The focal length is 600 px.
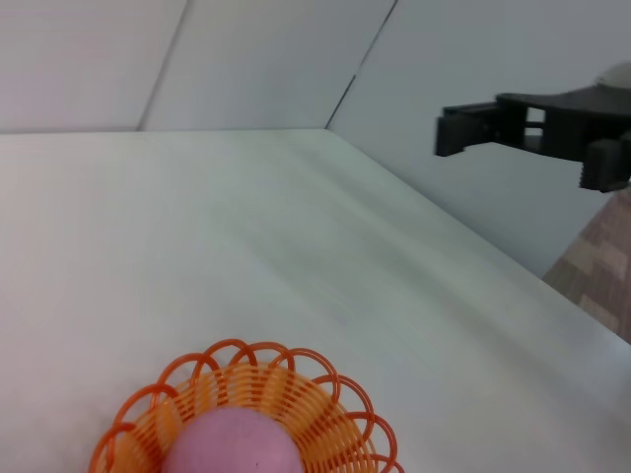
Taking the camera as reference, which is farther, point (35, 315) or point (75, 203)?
point (75, 203)

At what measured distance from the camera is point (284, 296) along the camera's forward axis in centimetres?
45.6

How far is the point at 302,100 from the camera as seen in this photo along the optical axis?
77.1 cm

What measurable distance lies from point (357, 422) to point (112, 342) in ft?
0.514

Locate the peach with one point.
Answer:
(232, 445)

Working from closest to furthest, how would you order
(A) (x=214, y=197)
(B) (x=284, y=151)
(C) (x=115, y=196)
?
(C) (x=115, y=196)
(A) (x=214, y=197)
(B) (x=284, y=151)

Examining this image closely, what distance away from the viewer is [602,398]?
1.903 feet

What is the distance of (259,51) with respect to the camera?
2.091 feet

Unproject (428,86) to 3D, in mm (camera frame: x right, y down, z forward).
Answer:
(159, -203, 800)

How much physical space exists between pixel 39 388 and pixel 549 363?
47.1 cm

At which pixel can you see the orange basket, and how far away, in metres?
(335, 419), 0.323 metres

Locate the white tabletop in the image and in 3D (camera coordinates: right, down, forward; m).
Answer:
[245, 247], at (-0.051, 0.007, 0.488)

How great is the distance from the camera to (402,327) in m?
0.506

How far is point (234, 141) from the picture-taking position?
2.193 ft

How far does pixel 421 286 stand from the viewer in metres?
0.592

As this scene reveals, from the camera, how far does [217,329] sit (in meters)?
0.386

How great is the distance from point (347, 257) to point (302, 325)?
142 mm

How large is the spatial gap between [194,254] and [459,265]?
35.4 centimetres

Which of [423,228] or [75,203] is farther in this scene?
[423,228]

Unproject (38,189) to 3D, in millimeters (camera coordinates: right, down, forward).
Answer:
(-186, -34, 419)
